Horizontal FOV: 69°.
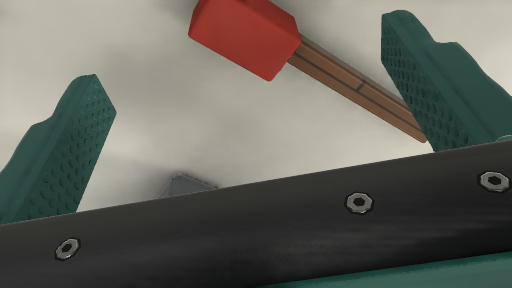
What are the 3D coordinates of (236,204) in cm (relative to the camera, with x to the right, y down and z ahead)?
(-0.3, 1.1, 6.5)

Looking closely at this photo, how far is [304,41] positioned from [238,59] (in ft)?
0.130

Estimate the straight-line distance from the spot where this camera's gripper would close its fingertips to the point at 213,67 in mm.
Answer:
63

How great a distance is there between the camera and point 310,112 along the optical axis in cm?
23.1

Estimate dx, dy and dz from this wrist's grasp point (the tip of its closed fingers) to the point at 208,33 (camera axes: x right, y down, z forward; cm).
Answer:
(-1.4, -1.7, 1.4)

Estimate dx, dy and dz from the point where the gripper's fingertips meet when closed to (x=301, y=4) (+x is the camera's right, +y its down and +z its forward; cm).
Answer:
(3.0, -3.9, 3.8)

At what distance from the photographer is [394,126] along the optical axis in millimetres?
227

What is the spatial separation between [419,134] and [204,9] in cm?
15.1

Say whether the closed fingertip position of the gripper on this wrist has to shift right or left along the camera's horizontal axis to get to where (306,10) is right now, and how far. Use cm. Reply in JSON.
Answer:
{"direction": "right", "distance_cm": 3.2}

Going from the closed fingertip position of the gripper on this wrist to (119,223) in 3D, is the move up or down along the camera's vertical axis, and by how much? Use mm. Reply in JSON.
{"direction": "down", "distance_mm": 45}

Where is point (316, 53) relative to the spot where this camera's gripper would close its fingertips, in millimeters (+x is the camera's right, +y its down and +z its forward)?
(38, -16, 43)

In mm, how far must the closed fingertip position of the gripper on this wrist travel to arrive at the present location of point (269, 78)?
32

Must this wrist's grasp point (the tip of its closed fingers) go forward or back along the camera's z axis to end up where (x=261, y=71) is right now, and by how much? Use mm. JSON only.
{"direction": "forward", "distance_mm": 27}

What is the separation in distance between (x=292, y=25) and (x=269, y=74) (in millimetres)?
25

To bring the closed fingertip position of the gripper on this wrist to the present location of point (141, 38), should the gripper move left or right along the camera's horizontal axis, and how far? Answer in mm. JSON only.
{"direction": "left", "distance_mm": 53}

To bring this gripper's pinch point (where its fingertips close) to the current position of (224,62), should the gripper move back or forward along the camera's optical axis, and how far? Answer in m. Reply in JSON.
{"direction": "forward", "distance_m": 0.057}

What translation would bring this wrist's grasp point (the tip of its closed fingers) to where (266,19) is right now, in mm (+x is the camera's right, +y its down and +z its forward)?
(11, -23, 11)

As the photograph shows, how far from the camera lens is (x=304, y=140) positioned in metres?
0.246

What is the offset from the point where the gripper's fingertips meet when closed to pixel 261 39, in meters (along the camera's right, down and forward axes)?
(0.009, -0.015, 0.017)

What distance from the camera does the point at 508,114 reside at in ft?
0.281
